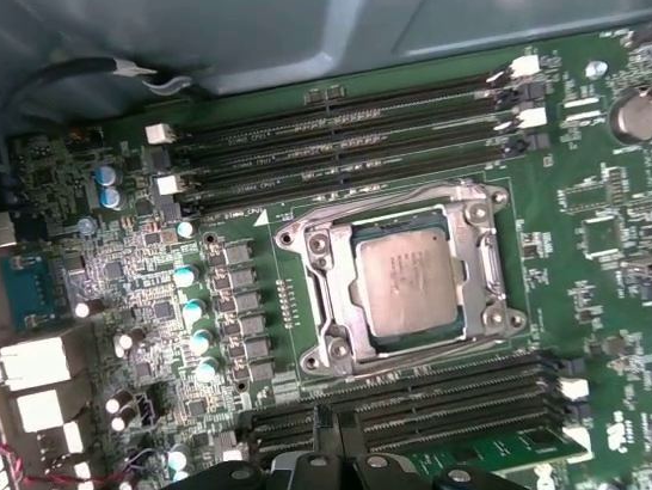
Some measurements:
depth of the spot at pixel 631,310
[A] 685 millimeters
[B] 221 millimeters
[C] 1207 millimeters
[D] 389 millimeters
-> [B]
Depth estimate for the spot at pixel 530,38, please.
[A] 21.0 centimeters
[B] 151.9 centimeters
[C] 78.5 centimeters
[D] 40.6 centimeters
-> [A]
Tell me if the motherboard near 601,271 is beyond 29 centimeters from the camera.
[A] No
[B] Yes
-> [A]
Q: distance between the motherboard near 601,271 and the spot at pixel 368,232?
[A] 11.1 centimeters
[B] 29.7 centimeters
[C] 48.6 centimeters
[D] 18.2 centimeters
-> [A]
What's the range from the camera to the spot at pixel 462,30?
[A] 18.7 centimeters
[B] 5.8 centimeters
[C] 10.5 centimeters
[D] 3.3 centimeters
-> [A]
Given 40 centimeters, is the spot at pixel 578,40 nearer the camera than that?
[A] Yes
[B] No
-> [A]
